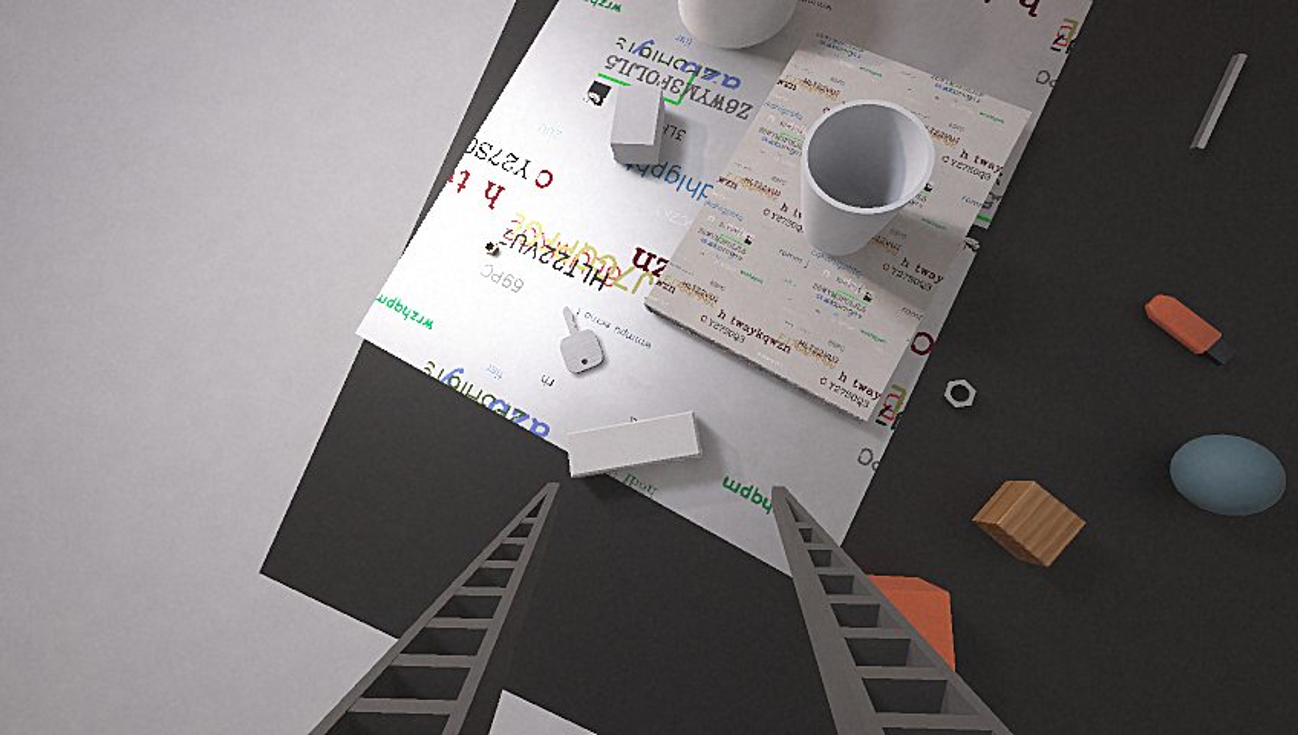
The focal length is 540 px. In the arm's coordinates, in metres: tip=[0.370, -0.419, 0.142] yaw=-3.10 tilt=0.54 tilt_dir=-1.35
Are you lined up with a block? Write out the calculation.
Block: at (634, 444)
Going straight down, the gripper lands at: (696, 487)
Error right in the picture: about -0.038 m
Error up in the picture: about 0.026 m
Picture right, in the arm's axes = (cos(yaw), sin(yaw)) = (cos(-3.10), sin(-3.10)) = (-0.999, -0.042)
Picture up, in the arm's axes = (-sin(yaw), cos(yaw)) = (0.042, -0.999)
Move = error right * picture right + error up * picture up = -0.038 * (-0.999, -0.042) + 0.026 * (0.042, -0.999) = (0.039, -0.024) m
Goal = tip + move = (0.370, -0.419) + (0.039, -0.024) = (0.409, -0.443) m
Distance to move = sqrt(0.039^2 + (-0.024)^2) = 0.046 m
Lined up (within 0.02 m)? 0.046 >= 0.02, so no
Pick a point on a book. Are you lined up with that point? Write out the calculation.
Book: at (802, 290)
Going straight down, the gripper lands at: (696, 487)
Error right in the picture: about 0.069 m
Error up in the picture: about 0.126 m
Picture right, in the arm's axes = (cos(yaw), sin(yaw)) = (cos(-3.10), sin(-3.10)) = (-0.999, -0.042)
Picture up, in the arm's axes = (-sin(yaw), cos(yaw)) = (0.042, -0.999)
Move = error right * picture right + error up * picture up = 0.069 * (-0.999, -0.042) + 0.126 * (0.042, -0.999) = (-0.064, -0.129) m
Goal = tip + move = (0.370, -0.419) + (-0.064, -0.129) = (0.306, -0.548) m
Distance to move = sqrt((-0.064)^2 + (-0.129)^2) = 0.144 m
Lined up (within 0.02 m)? 0.144 >= 0.02, so no
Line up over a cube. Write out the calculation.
Cube: at (1029, 522)
Going straight down, the gripper lands at: (696, 487)
Error right in the picture: about 0.180 m
Error up in the picture: about -0.015 m
Picture right, in the arm's axes = (cos(yaw), sin(yaw)) = (cos(-3.10), sin(-3.10)) = (-0.999, -0.042)
Picture up, in the arm's axes = (-sin(yaw), cos(yaw)) = (0.042, -0.999)
Move = error right * picture right + error up * picture up = 0.180 * (-0.999, -0.042) + (-0.015) * (0.042, -0.999) = (-0.180, 0.007) m
Goal = tip + move = (0.370, -0.419) + (-0.180, 0.007) = (0.190, -0.412) m
Distance to move = sqrt((-0.180)^2 + 0.007^2) = 0.180 m
Lined up before the move (within 0.02 m)? 0.180 >= 0.02, so no
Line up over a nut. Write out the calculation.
Nut: at (963, 388)
Going straight down, the gripper lands at: (696, 487)
Error right in the picture: about 0.165 m
Error up in the picture: about 0.062 m
Picture right, in the arm's axes = (cos(yaw), sin(yaw)) = (cos(-3.10), sin(-3.10)) = (-0.999, -0.042)
Picture up, in the arm's axes = (-sin(yaw), cos(yaw)) = (0.042, -0.999)
Move = error right * picture right + error up * picture up = 0.165 * (-0.999, -0.042) + 0.062 * (0.042, -0.999) = (-0.162, -0.069) m
Goal = tip + move = (0.370, -0.419) + (-0.162, -0.069) = (0.208, -0.488) m
Distance to move = sqrt((-0.162)^2 + (-0.069)^2) = 0.176 m
Lined up before the move (within 0.02 m)? 0.176 >= 0.02, so no
